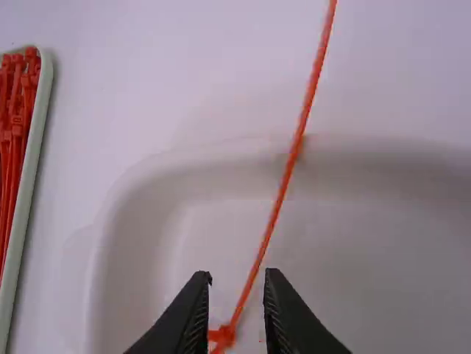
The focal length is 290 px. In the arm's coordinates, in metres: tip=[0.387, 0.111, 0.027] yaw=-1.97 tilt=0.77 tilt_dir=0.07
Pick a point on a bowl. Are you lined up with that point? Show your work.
Bowl: at (148, 178)
Going straight down, the gripper lands at: (287, 271)
Error right in the picture ≈ -0.063 m
Error up in the picture ≈ 0.048 m
Picture right, in the arm's axes = (cos(yaw), sin(yaw)) = (cos(-1.97), sin(-1.97)) = (-0.389, -0.921)
Picture up, in the arm's axes = (-sin(yaw), cos(yaw)) = (0.921, -0.389)
Move = error right · picture right + error up · picture up = -0.063 · (-0.389, -0.921) + 0.048 · (0.921, -0.389) = (0.069, 0.039) m
Goal = tip + move = (0.387, 0.111) + (0.069, 0.039) = (0.456, 0.150) m
Distance to move = √(0.069² + 0.039²) = 0.079 m
Lined up (within 0.02 m)? 0.079 ≥ 0.02, so no
